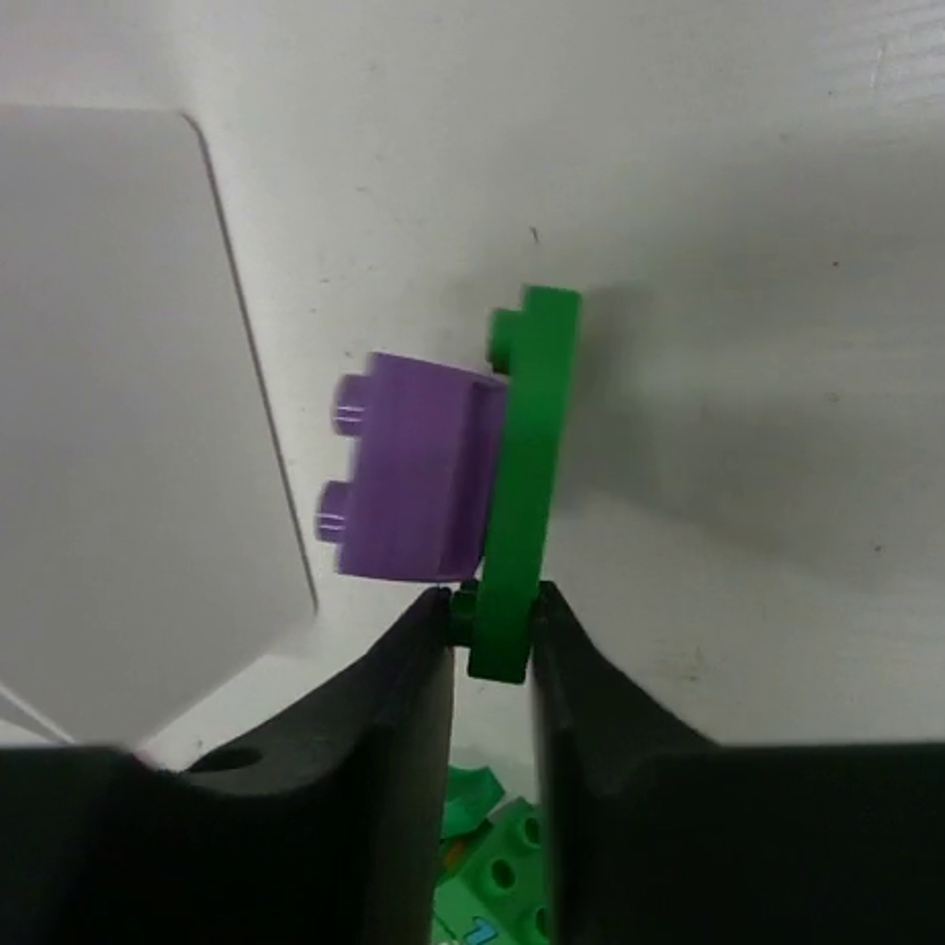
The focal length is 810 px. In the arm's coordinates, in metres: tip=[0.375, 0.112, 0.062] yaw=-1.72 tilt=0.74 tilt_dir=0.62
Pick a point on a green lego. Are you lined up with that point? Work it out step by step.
Green lego: at (491, 901)
Spot straight below the gripper: (493, 600)
Error right in the picture ≈ -0.012 m
Error up in the picture ≈ -0.094 m
Picture right, in the arm's axes = (cos(yaw), sin(yaw)) = (cos(-1.72), sin(-1.72)) = (-0.149, -0.989)
Picture up, in the arm's axes = (-sin(yaw), cos(yaw)) = (0.989, -0.149)
Move = error right × picture right + error up × picture up = -0.012 × (-0.149, -0.989) + (-0.094) × (0.989, -0.149) = (-0.091, 0.026) m
New position = tip + move = (0.375, 0.112) + (-0.091, 0.026) = (0.284, 0.138) m
Distance to move = √((-0.091)² + 0.026²) = 0.095 m
Lined up (within 0.02 m)? 0.095 ≥ 0.02, so no
